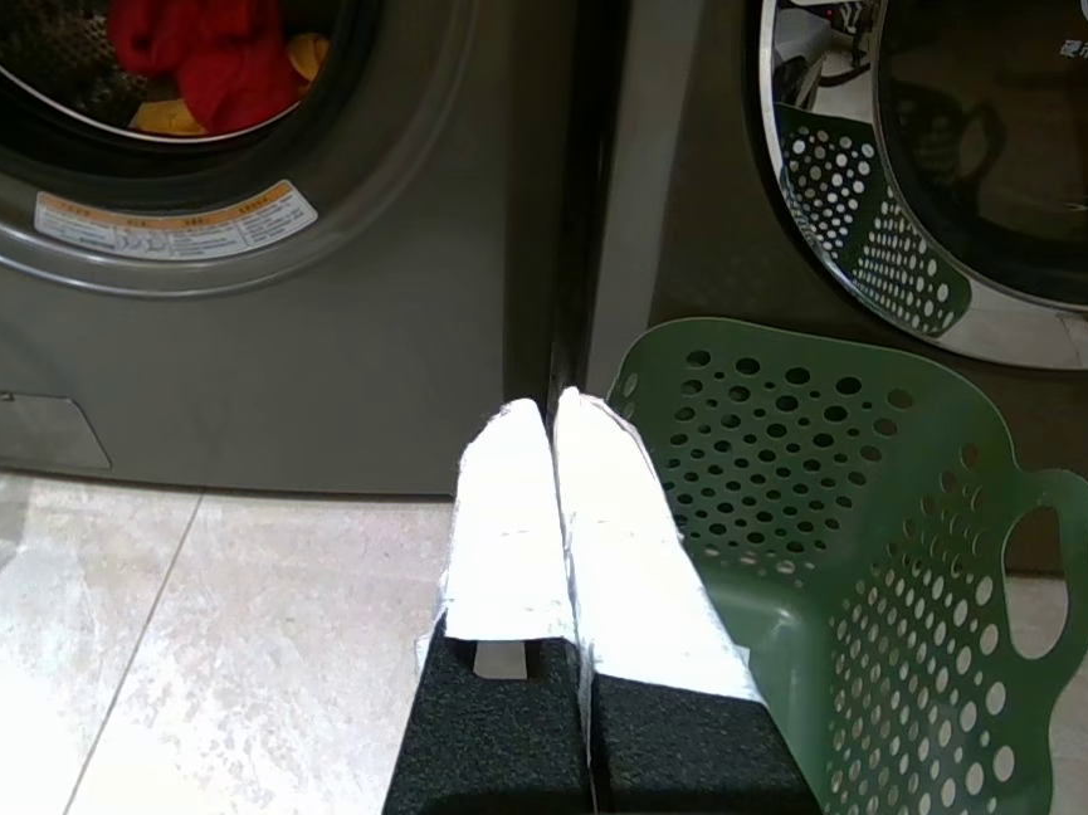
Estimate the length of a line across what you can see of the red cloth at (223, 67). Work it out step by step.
True span ≈ 15.0 cm
Opposite edges: (122, 67), (292, 67)
Span in the image = 292 - 122 = 170 px
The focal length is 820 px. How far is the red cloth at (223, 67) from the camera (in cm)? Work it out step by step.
Depth = focal length · true span / span in the image = 820 · 15.0 / 170 = 72.4 cm
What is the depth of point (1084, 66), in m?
0.465
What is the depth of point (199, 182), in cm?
64.1
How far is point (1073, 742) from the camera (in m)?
0.730
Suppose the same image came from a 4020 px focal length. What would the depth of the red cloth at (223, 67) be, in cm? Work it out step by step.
Depth = focal length · true span / span in the image = 4020 · 15.0 / 170 = 354.7 cm
